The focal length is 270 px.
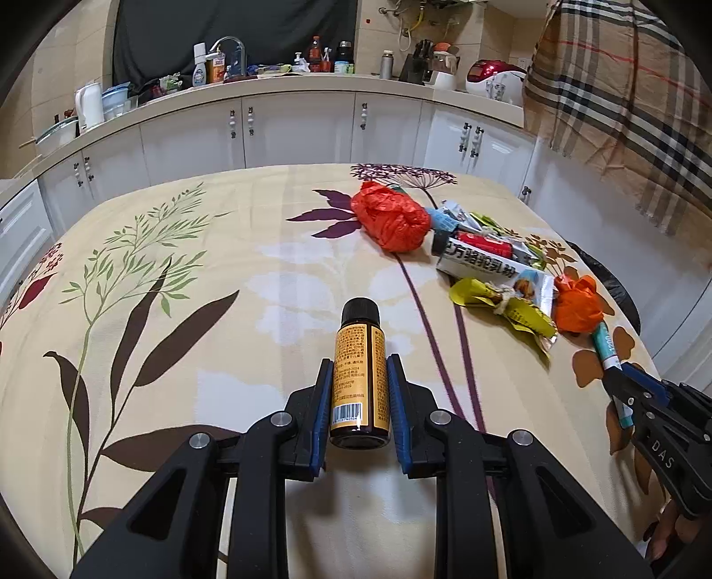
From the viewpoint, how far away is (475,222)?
0.248m

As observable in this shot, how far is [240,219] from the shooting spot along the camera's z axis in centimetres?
24.8

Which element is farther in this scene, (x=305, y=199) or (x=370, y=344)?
(x=305, y=199)

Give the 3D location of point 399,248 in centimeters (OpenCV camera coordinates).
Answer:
(3.1, -4.0, 21.0)

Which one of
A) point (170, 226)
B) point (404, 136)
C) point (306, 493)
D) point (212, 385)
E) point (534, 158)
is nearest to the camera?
point (306, 493)

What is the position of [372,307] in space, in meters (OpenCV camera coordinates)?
(0.006, 0.004, 0.135)

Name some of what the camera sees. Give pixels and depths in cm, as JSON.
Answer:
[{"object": "floral tablecloth", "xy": [200, 311], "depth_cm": 15.9}, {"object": "red bag", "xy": [392, 218], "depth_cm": 20.0}, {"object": "yellow wrapper", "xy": [503, 307], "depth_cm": 16.4}, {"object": "small brown bottle", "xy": [358, 334], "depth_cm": 11.9}, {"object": "white packet", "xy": [481, 265], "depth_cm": 17.8}]

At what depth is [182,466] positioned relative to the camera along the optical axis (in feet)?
0.174

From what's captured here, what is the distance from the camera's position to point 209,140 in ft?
2.635

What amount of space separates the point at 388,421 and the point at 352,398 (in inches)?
0.66

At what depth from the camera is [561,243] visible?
0.906ft

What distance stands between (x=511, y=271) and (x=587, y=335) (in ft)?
0.322

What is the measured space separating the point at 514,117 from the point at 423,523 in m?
0.886

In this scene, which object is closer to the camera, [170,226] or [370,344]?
[370,344]

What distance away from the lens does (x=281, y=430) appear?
73mm

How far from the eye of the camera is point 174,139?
74.0 cm

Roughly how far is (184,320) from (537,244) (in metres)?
0.348

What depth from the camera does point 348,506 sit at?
9.1cm
